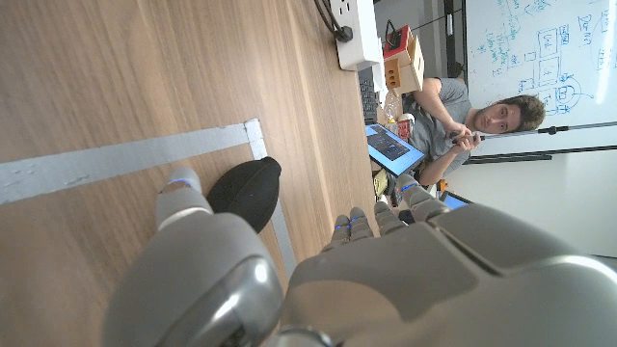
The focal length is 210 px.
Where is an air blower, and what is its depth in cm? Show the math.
Location: (246, 191)
Endpoints: (223, 175), (277, 201)
Apparent size = √((277 − 223)² + (201 − 175)²) = 60 px
Physical size ≈ 4.7 cm
Depth = focal length × physical size / apparent size = 210 × 4.7 / 60 = 16.4 cm
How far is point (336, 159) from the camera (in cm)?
35.1
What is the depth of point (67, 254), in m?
0.12
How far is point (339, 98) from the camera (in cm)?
35.9
